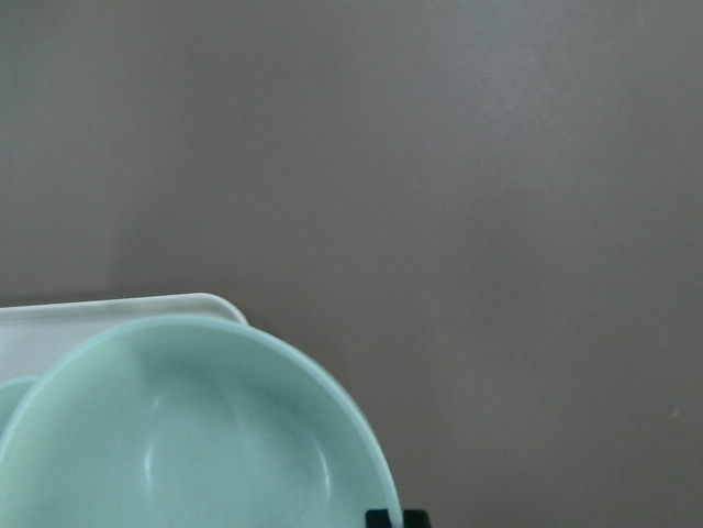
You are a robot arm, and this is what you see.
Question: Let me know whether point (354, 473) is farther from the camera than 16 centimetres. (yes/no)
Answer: yes

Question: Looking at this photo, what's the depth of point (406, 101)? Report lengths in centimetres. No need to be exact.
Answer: ~32 centimetres

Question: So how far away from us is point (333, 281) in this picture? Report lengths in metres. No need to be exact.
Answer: ~0.31 metres

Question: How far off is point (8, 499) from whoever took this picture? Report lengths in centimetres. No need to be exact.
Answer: ~19 centimetres

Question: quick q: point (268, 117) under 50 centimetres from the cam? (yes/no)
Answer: yes

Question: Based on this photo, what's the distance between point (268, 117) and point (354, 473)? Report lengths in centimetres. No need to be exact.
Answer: ~22 centimetres

